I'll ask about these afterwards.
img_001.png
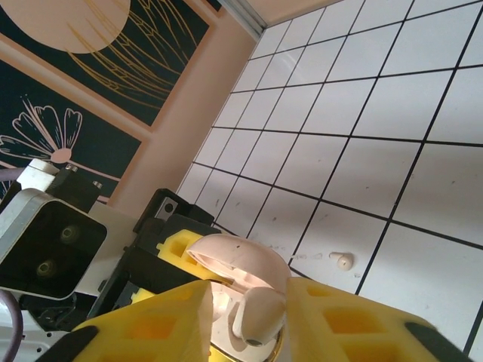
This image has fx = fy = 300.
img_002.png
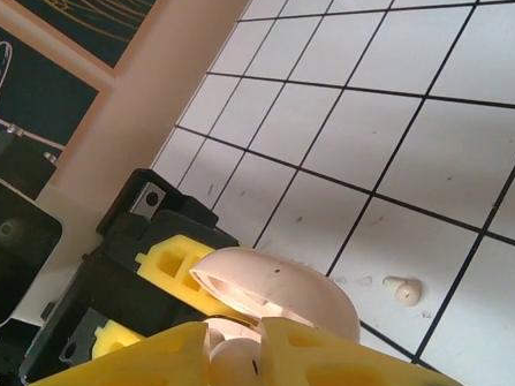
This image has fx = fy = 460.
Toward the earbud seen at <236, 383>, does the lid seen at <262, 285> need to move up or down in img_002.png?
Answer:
down
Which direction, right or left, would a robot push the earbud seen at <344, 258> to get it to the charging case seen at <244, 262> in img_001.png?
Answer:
left
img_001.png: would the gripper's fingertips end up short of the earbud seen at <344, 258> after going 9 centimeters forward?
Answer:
yes
